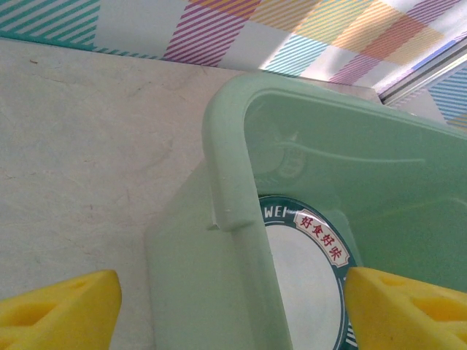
Determine if the mint-green plastic bin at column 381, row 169 is positioned left of the end effector.

no

What advance is still needed to bring the fingertips level with the mint-green plastic bin? I need it in centimetres.

In the gripper's forward direction, the gap from the tips to the mint-green plastic bin measures 20.1 centimetres.

